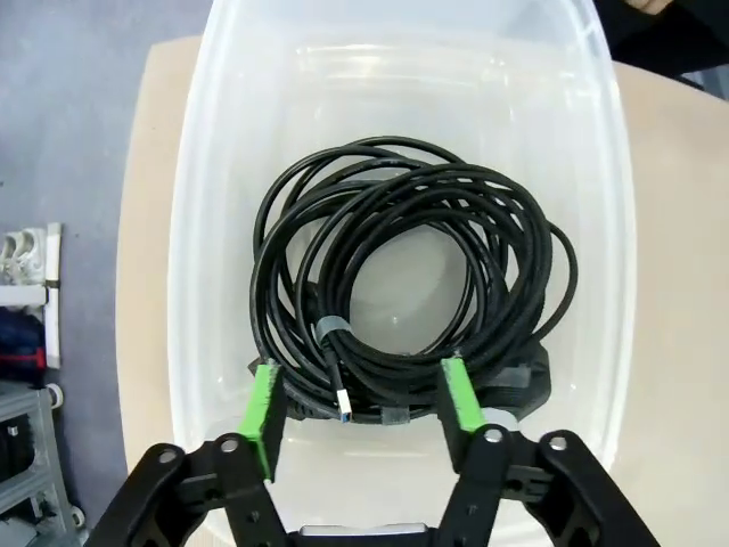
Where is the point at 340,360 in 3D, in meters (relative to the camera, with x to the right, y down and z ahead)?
(-0.011, 0.039, 0.197)

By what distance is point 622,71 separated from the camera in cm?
29.1

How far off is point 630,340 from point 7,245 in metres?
1.681

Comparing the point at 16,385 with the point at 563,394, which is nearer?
the point at 563,394

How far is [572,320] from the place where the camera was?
0.926 ft

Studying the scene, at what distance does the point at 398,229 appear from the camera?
0.244m

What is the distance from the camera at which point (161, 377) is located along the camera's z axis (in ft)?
0.934

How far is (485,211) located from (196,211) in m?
0.152

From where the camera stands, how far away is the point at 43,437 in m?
0.983

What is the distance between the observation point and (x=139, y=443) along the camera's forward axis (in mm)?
284

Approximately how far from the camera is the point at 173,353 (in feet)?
0.531

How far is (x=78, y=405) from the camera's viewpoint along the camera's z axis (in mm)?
1142

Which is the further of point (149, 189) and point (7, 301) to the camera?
point (7, 301)

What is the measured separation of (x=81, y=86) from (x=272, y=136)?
1.532 m

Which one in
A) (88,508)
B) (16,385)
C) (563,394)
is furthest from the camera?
(88,508)

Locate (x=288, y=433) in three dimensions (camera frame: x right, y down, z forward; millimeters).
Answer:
(-54, 111, 282)

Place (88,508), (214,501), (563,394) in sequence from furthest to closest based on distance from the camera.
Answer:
(88,508) → (563,394) → (214,501)

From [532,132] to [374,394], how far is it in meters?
0.216

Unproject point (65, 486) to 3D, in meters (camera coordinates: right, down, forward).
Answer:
(-1.125, 0.776, 1.126)

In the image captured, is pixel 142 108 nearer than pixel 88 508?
Yes

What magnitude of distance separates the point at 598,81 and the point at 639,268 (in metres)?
0.177

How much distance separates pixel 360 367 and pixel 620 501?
0.439 feet

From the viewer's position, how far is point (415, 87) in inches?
10.92
